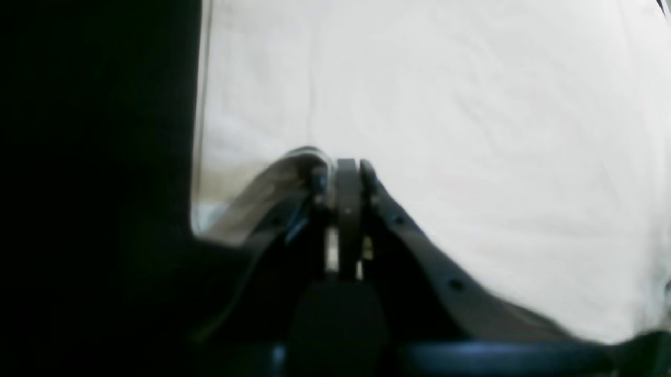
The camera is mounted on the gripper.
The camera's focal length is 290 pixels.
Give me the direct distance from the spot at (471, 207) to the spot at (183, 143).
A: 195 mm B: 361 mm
A
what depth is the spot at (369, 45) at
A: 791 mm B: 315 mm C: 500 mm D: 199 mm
D
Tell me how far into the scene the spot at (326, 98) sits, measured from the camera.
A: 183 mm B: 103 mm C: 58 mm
A
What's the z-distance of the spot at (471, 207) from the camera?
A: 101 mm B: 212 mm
B
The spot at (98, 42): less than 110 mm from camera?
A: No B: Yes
A
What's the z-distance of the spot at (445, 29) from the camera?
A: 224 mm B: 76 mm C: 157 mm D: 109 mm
A
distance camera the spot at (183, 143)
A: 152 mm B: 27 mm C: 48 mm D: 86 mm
A
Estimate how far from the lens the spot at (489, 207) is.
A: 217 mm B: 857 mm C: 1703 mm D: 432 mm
A
